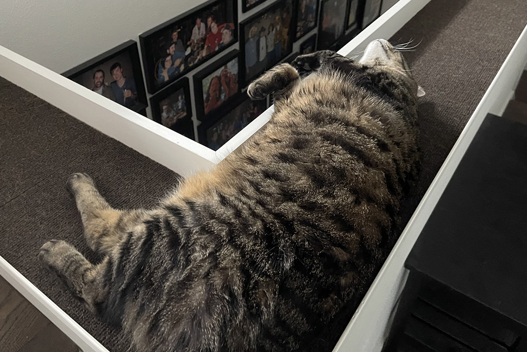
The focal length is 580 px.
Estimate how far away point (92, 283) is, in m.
1.00
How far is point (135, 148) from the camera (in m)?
1.25
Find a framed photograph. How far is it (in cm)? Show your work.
Pixel: (115, 76)
Endpoints: (68, 69), (145, 92)
Apparent size = √((145 - 68)² + (92 - 69)²) = 80 px
Physical size ≈ 24.0 cm
Distance = focal length × physical size / apparent size = 580 × 24.0 / 80 = 174.0 cm
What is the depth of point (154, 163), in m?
1.23
